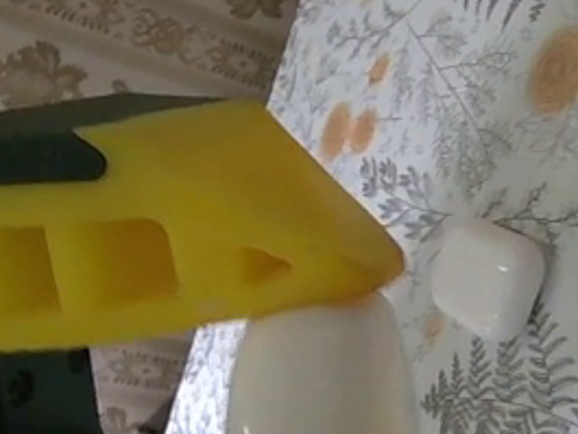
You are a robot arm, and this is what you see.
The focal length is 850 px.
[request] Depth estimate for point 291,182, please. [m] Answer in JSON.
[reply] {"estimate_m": 0.104}
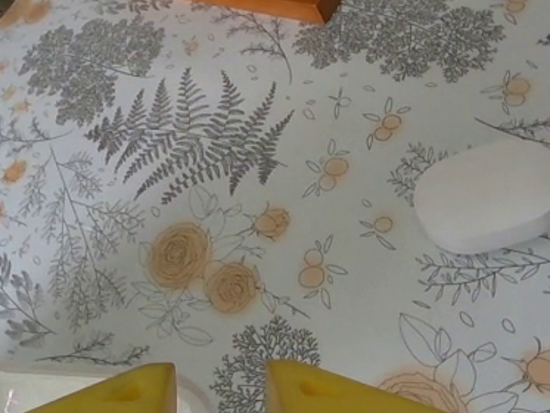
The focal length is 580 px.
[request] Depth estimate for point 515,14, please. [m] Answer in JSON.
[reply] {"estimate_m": 0.310}
